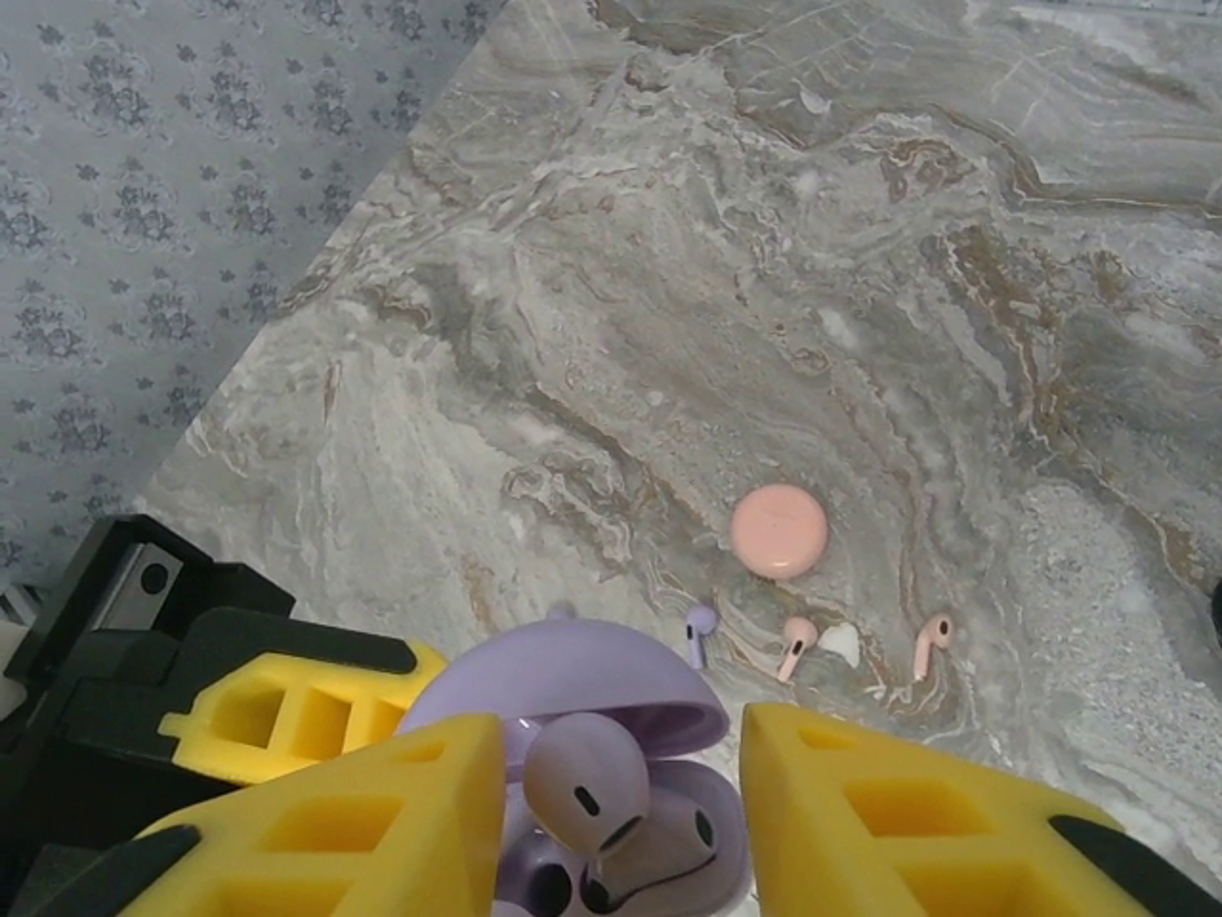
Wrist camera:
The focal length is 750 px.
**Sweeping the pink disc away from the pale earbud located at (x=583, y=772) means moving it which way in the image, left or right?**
right

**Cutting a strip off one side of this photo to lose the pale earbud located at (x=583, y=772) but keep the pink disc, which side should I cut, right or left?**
left

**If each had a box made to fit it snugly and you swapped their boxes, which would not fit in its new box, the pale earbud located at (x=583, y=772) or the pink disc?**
the pink disc

